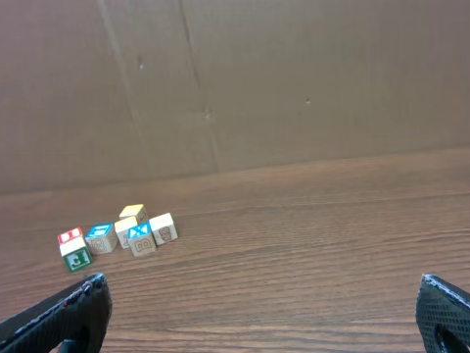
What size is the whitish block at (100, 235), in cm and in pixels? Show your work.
Real size: about 4.2 cm
Edge pixels: (97, 224), (105, 252)
Apparent size = sqrt((105 - 97)^2 + (252 - 224)^2) = 29 px
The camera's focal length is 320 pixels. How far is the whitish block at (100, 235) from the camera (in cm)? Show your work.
Depth = focal length * real size / apparent size = 320 * 4.2 / 29 = 46.3 cm
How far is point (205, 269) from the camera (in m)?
0.39
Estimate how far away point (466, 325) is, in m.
0.07
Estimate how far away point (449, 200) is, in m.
0.44
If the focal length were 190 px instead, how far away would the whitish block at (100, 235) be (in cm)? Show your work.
Depth = focal length * real size / apparent size = 190 * 4.2 / 29 = 27.5 cm
